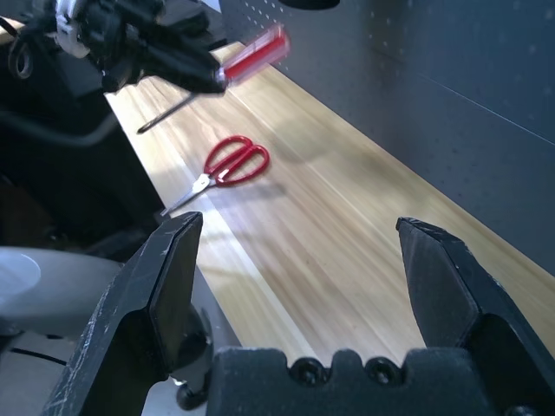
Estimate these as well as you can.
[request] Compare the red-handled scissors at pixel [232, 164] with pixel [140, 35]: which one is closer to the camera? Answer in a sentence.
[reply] The red-handled scissors at pixel [232, 164] and pixel [140, 35] differ in depth, and the closer of them is pixel [140, 35].
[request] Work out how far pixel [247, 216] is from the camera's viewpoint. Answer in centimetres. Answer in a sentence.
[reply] In camera coordinates, pixel [247, 216] has a depth of 43.1 centimetres.
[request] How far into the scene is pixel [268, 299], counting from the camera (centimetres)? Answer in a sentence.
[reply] Measured from the camera, pixel [268, 299] is 36.0 centimetres away.
